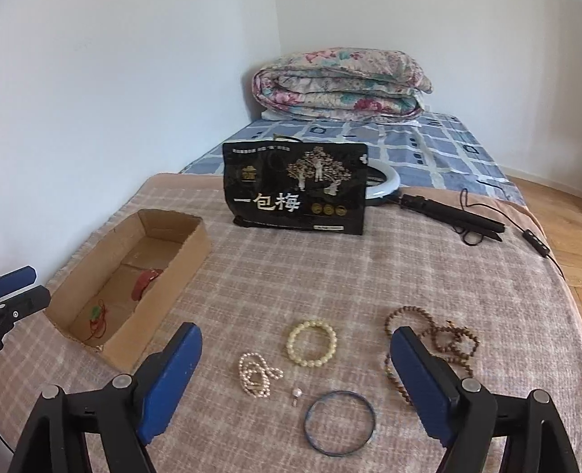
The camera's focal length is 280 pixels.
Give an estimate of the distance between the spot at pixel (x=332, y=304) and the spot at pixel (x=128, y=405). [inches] The spot at pixel (x=332, y=304) and the spot at pixel (x=128, y=405) are 11.9 inches apart.
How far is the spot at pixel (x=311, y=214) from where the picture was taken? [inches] Relative to the camera, the spot at pixel (x=311, y=214) sits at a depth of 17.5 inches.
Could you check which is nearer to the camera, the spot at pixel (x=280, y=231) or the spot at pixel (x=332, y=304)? Depth-wise, of the spot at pixel (x=280, y=231) and the spot at pixel (x=332, y=304), the nearer is the spot at pixel (x=332, y=304).
